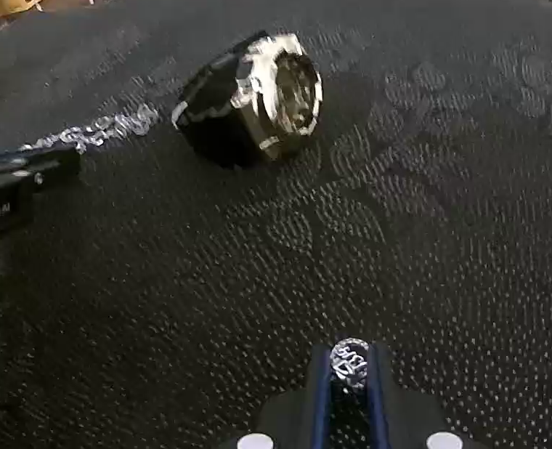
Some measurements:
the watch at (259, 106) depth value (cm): 17.0
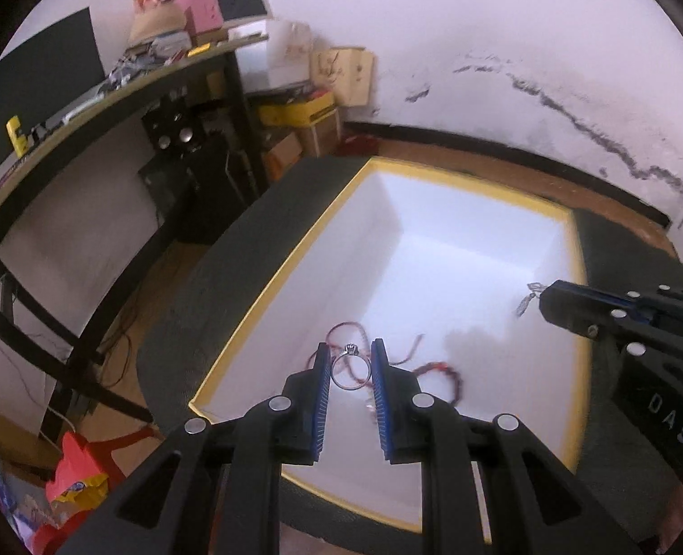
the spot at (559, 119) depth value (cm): 96.7
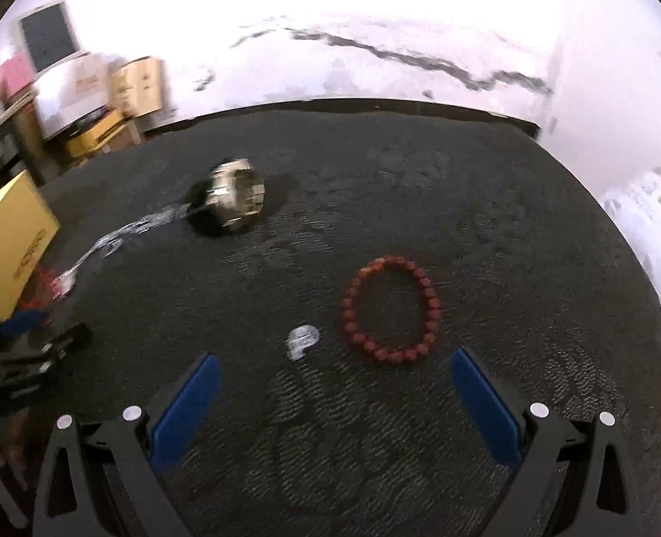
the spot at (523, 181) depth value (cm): 24.6
